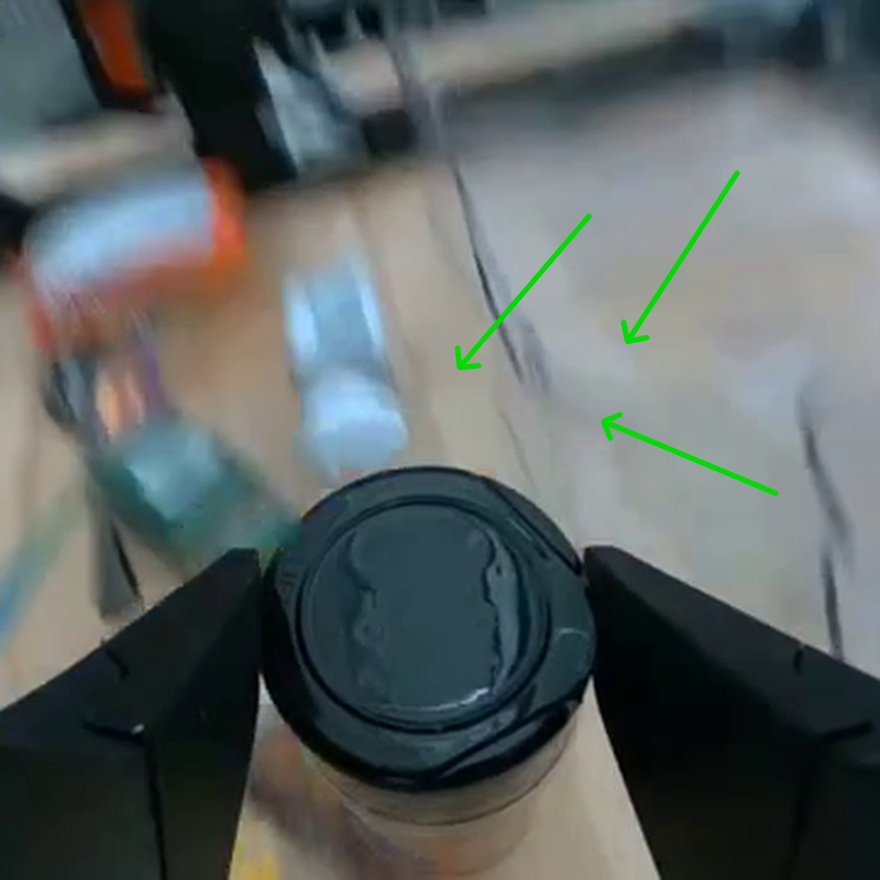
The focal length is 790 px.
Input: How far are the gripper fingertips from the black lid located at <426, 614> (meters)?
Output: 0.009 meters.
